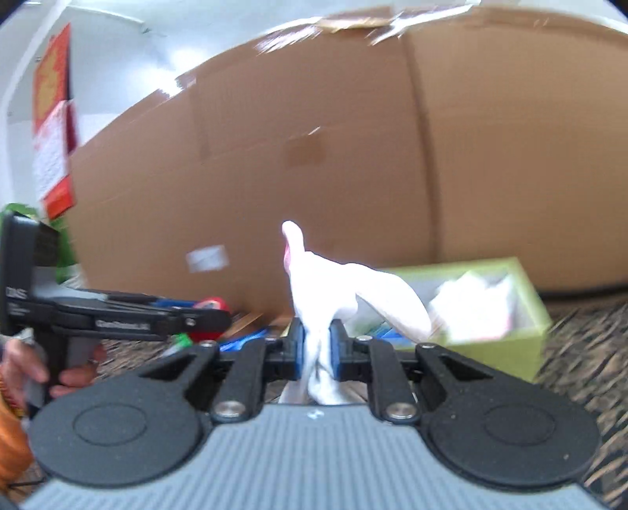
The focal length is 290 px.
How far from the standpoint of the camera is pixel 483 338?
0.727 feet

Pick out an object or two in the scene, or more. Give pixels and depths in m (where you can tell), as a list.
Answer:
- green box (506, 353): 0.216 m
- patterned mat (581, 353)
- blue box (243, 339)
- tape (220, 303)
- white glove (342, 290): 0.145 m

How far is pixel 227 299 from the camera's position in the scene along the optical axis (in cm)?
53.3

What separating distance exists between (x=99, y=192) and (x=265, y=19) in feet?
7.524

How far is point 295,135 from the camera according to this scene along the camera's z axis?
388mm

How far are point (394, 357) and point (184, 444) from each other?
64 mm

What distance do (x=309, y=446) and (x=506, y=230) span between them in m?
0.402

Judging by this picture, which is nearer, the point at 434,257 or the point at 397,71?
the point at 397,71

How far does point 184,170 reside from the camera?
45.9cm

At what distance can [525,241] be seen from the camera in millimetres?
334

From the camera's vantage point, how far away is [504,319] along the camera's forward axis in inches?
10.88

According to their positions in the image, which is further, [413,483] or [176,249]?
[176,249]

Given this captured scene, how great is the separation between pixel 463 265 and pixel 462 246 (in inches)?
1.10

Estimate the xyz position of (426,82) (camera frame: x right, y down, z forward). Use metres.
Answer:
(0.142, -0.221, 0.307)

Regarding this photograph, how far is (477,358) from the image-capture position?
0.227 meters

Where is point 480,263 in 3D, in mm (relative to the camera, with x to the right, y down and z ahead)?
(235, 12, 369)

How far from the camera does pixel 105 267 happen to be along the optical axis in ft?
2.113

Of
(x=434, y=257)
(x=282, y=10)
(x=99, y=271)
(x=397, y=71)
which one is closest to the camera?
(x=397, y=71)
